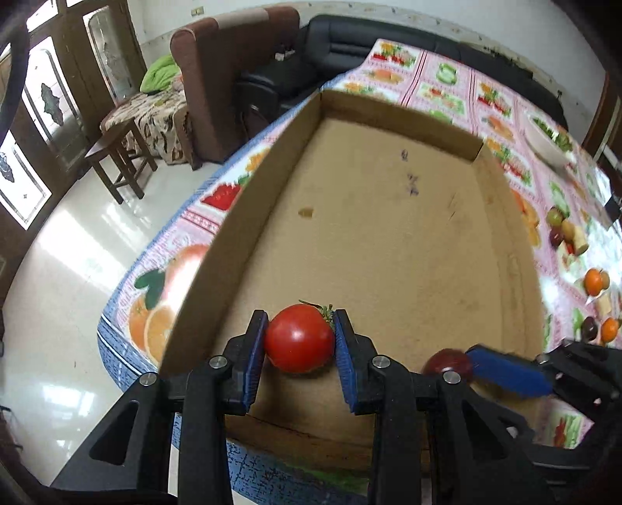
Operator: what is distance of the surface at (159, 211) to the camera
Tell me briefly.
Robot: Looking through the camera, the surface at (159, 211) is about 128.1 cm away.
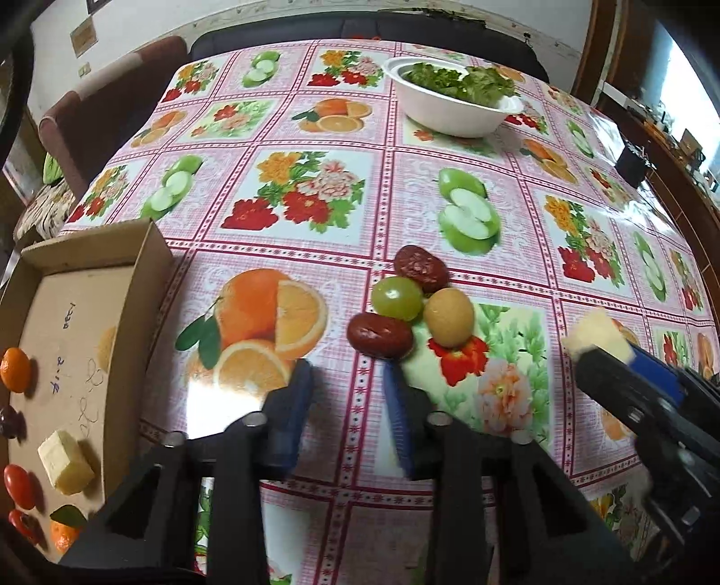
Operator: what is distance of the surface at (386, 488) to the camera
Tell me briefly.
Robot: Looking through the camera, the surface at (386, 488) is about 10.1 cm away.
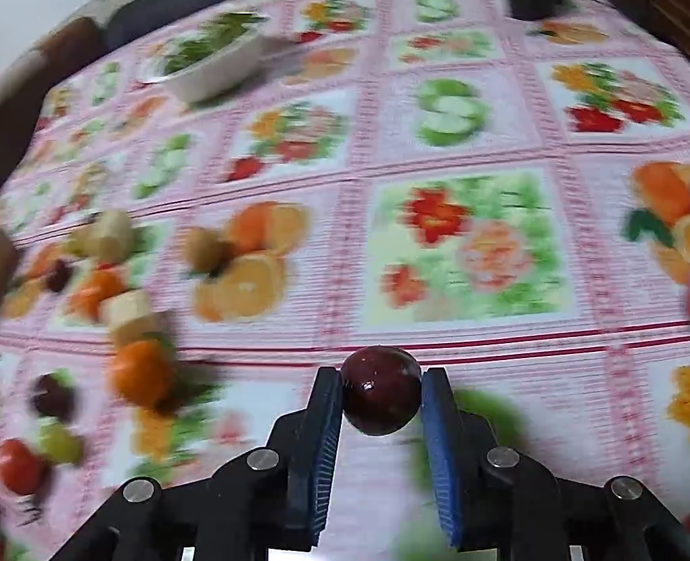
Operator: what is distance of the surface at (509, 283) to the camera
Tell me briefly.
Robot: Looking through the camera, the surface at (509, 283) is about 17.8 cm away.
